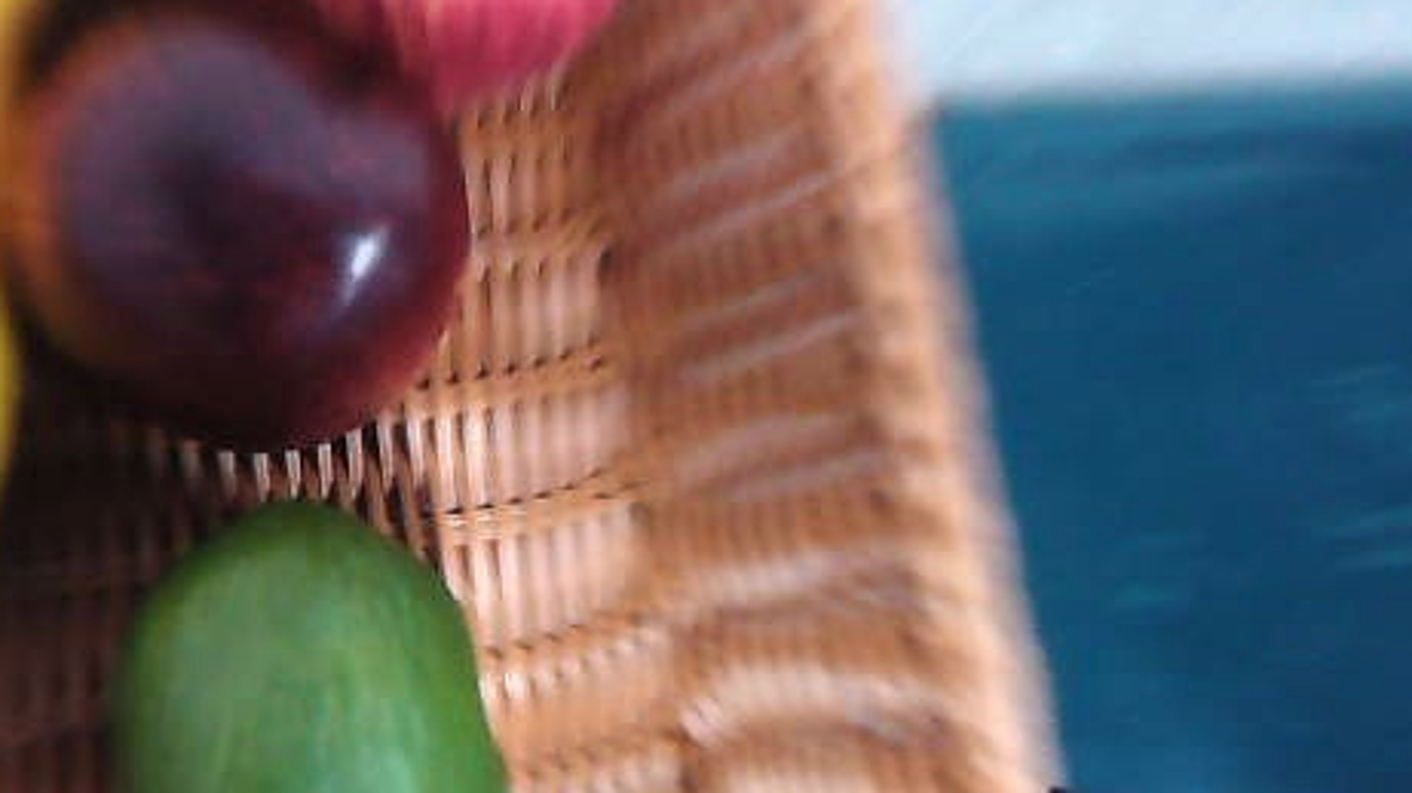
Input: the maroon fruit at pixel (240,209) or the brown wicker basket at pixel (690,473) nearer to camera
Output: Of the maroon fruit at pixel (240,209) and the brown wicker basket at pixel (690,473), the camera is closer to the maroon fruit.
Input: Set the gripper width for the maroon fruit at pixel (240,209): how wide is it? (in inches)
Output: The width of the maroon fruit at pixel (240,209) is 2.5in.
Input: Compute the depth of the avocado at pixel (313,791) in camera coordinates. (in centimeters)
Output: From the lens, the avocado at pixel (313,791) is about 17.2cm away.
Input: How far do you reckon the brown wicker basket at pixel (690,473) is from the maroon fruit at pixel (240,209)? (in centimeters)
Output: A string stretched from the brown wicker basket at pixel (690,473) to the maroon fruit at pixel (240,209) would measure 9.7cm.
